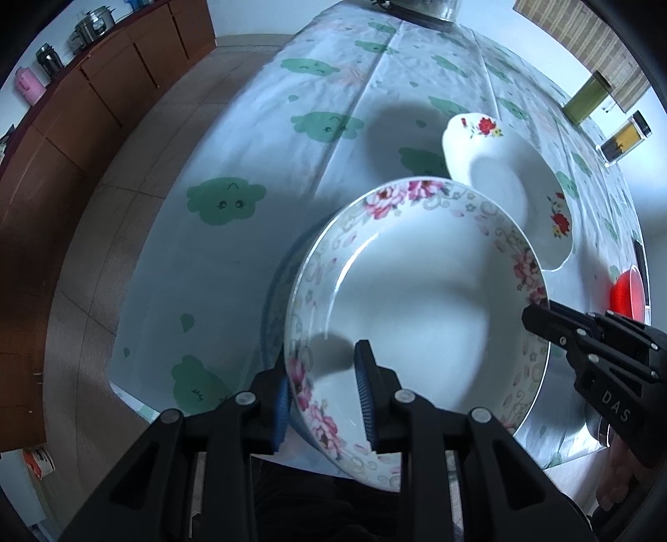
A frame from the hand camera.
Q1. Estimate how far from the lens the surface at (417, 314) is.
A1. Somewhere near 14.4 cm.

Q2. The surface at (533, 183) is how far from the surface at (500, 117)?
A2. Looks like 12.2 cm.

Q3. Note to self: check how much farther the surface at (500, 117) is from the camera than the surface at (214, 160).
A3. Close to 4.3 cm.

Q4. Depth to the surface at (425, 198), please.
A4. 13.5 cm from the camera.

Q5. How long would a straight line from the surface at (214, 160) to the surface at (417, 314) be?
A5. They're about 20.6 cm apart.

